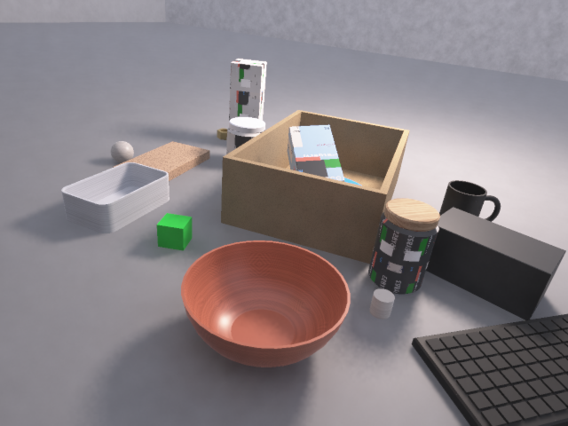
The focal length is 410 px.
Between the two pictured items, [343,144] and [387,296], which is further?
[343,144]

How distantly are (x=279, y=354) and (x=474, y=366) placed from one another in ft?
0.74

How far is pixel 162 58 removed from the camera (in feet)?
7.24

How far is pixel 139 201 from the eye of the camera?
26.86 inches

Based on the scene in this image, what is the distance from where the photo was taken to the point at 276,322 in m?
0.50

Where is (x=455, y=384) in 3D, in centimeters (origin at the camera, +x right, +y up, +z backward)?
(17.9, -17.9, -42.6)

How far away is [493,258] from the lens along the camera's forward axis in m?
0.56

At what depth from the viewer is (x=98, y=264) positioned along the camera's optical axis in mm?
569

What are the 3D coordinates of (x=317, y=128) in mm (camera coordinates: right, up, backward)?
(62, 158, -764)

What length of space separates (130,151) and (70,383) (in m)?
0.58

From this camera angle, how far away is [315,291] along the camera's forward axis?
50.9 cm

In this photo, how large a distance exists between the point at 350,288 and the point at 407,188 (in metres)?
0.42

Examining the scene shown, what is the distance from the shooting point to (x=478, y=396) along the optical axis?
412 mm

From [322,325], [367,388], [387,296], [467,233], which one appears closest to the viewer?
[367,388]

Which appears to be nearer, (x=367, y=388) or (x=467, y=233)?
(x=367, y=388)

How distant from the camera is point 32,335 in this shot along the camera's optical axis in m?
0.45

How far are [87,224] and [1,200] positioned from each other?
188 mm

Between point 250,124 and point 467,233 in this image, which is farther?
point 250,124

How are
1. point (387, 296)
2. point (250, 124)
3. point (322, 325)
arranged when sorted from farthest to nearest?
point (250, 124), point (387, 296), point (322, 325)

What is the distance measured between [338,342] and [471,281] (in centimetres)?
23.6

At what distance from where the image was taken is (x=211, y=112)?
133.1cm

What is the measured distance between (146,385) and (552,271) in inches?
19.66

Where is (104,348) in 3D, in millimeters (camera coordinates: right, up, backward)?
(-194, -146, -442)
